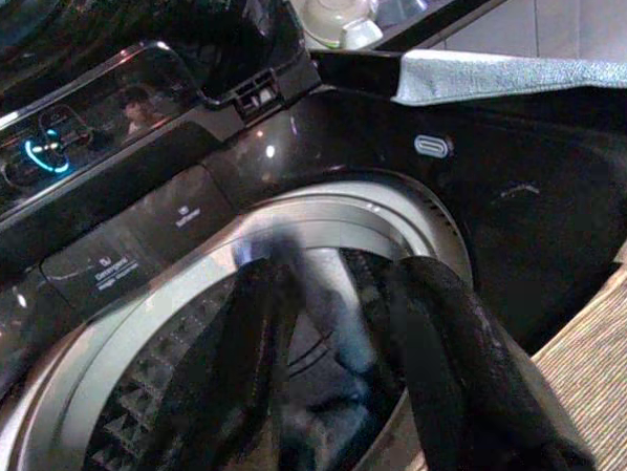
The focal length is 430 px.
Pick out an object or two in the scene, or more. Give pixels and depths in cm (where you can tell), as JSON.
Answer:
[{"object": "top-loading washing machine", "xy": [318, 158], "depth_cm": 48.3}, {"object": "drum", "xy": [318, 335]}]

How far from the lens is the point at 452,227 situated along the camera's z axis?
40.7 centimetres

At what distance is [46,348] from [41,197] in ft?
0.557

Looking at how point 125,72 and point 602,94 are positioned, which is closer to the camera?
point 602,94

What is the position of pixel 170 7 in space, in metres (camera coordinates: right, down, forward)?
(-0.124, -0.197, 0.363)

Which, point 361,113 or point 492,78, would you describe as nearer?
point 492,78

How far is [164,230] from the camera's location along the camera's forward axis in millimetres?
461

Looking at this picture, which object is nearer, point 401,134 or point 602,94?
point 602,94

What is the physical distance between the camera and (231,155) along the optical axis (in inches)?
18.24

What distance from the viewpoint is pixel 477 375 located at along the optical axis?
0.207ft

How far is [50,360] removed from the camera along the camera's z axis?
17.75 inches

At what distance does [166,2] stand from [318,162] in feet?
0.705

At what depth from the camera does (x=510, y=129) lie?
291 mm

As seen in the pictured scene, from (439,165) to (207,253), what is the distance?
287 mm

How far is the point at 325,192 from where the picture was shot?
488 mm

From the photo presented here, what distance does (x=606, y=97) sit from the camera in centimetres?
23.0

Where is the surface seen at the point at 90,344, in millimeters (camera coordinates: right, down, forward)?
(-250, 122, 476)

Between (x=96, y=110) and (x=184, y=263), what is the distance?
19.9 cm
